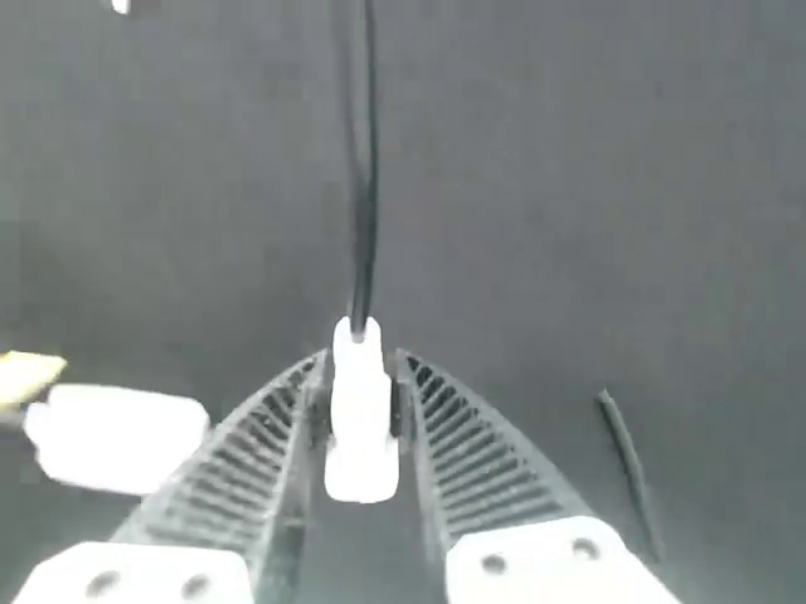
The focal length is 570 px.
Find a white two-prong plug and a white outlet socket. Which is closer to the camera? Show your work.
White two-prong plug: at (363, 429), depth ≈ 12.4 cm
White outlet socket: at (115, 436), depth ≈ 19.7 cm
Depths: 12.4 < 19.7
Answer: white two-prong plug
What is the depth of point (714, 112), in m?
0.23
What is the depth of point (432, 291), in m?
0.22
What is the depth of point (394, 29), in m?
0.23
